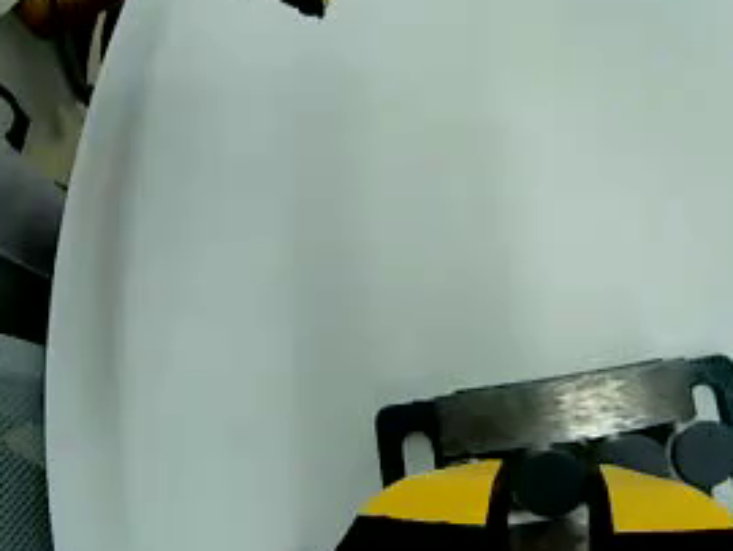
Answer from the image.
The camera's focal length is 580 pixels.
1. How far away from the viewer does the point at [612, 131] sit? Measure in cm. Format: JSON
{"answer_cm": 23.2}
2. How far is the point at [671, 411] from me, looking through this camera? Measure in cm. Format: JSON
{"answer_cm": 15.5}
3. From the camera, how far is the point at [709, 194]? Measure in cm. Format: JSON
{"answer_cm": 21.2}
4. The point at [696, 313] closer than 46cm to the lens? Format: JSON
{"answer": true}
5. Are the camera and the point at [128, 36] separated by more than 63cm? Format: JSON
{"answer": false}
